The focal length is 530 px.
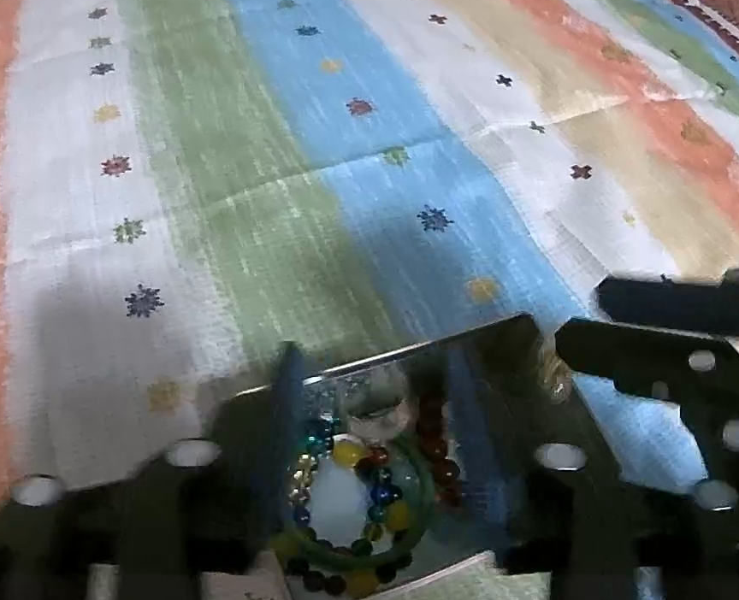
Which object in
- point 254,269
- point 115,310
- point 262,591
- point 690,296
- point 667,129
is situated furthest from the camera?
point 667,129

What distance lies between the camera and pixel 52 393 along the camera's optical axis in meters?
0.238

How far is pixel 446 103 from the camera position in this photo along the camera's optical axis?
0.404 metres

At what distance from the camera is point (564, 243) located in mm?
343

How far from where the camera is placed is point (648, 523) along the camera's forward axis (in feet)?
0.221

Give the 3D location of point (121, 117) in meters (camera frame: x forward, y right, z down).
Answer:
(0.349, -0.190, -0.133)

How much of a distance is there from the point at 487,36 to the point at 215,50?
271 mm

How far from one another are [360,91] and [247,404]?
352 millimetres

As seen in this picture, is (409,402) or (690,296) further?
(409,402)

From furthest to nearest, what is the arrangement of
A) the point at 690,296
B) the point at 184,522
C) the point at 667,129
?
the point at 667,129
the point at 690,296
the point at 184,522

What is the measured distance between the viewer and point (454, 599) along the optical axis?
0.215 m

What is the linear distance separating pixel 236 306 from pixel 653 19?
70.3 centimetres

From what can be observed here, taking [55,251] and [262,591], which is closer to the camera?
[262,591]

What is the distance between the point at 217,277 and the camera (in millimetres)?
293

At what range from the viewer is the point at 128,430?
23.7 centimetres

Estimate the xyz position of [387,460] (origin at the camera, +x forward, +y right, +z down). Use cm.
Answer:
(24.7, 0.9, 7.8)

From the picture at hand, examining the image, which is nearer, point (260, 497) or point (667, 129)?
point (260, 497)

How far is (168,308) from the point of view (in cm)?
27.8

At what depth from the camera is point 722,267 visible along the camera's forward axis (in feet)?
1.148

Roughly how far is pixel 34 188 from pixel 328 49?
0.274m

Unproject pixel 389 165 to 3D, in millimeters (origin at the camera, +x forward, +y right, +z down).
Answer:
(359, 14, -94)

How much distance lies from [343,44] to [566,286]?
11.30 inches

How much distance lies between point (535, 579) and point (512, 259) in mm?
196
